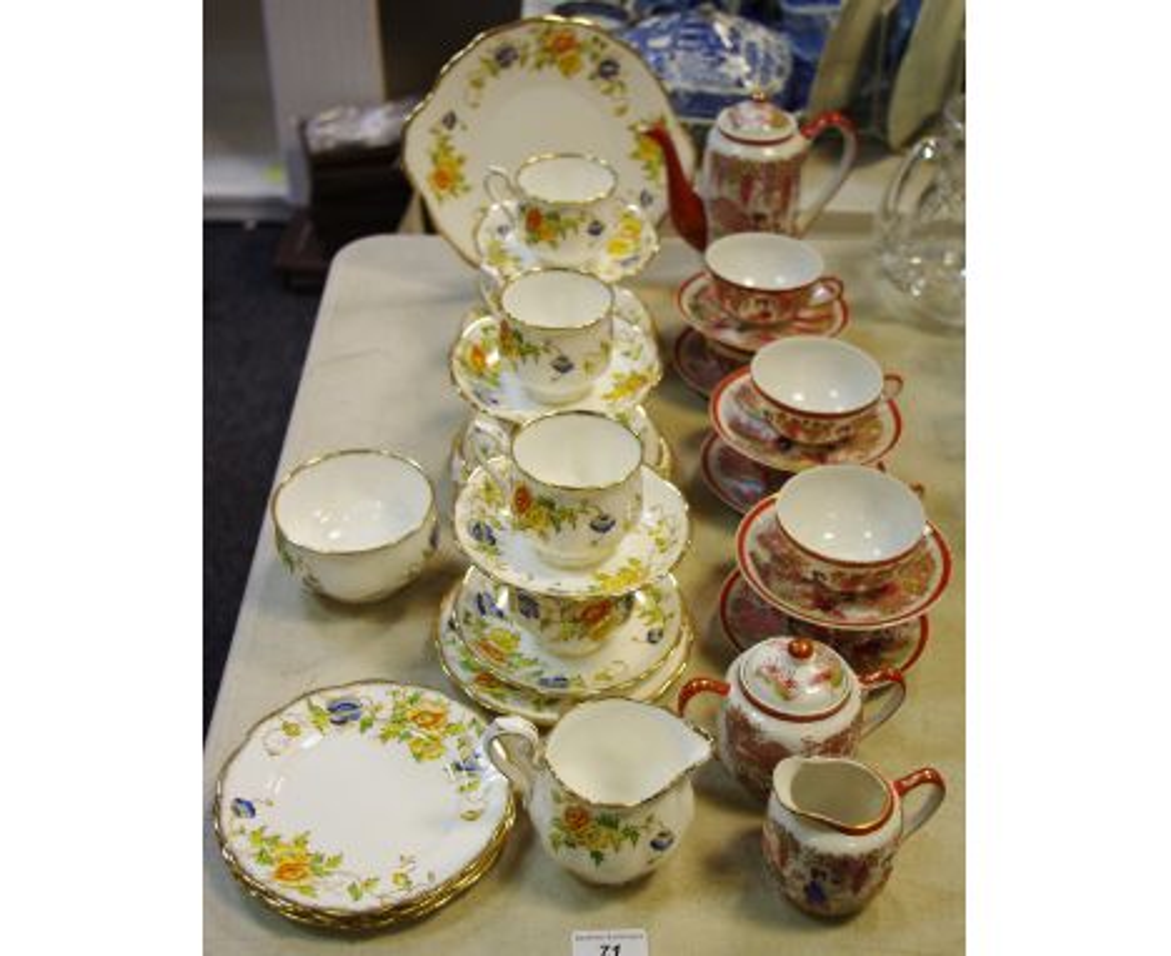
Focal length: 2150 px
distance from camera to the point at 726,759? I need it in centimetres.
about 124.7 cm
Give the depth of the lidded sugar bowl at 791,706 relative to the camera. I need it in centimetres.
about 120.6 cm
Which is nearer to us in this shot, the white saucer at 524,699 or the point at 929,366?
the white saucer at 524,699
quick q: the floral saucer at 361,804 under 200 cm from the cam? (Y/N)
Y
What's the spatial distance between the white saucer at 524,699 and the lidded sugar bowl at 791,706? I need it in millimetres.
about 173 mm
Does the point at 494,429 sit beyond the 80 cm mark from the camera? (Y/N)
Y
